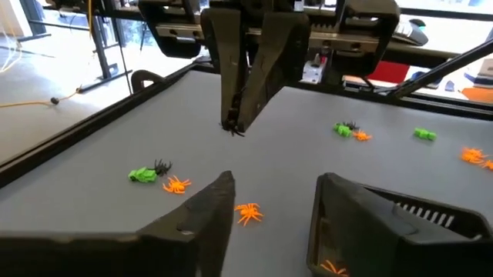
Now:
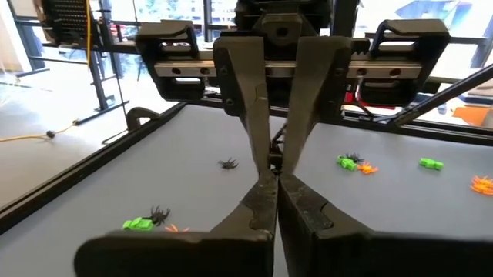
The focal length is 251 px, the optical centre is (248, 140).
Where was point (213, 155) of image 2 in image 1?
[214, 117]
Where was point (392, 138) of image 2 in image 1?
[390, 109]
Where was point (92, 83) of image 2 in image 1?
[95, 50]
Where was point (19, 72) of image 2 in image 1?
[20, 37]
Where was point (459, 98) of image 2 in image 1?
[468, 78]
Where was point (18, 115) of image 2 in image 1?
[22, 80]
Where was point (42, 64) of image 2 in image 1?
[43, 29]
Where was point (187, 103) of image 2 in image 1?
[190, 69]
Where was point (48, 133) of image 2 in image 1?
[52, 100]
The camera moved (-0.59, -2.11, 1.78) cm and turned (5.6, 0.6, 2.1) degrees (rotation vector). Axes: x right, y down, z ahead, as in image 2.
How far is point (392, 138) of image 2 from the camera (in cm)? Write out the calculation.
In image 1: (390, 109)
Lens distortion: small
Corrected for the turn = (390, 109) rotated by (-5.6, -0.6, -2.1) degrees = (385, 129)
Disparity in y = 129 - 138 = -9 px, too small to triangulate
Depth by eye ≈ 54.2 cm
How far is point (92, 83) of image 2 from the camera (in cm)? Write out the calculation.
In image 1: (95, 50)
Lens distortion: small
Corrected for the turn = (95, 50) rotated by (-5.6, -0.6, -2.1) degrees = (93, 82)
Disparity in x = 93 - 92 = 1 px, too small to triangulate
Depth by eye ≈ 254.2 cm
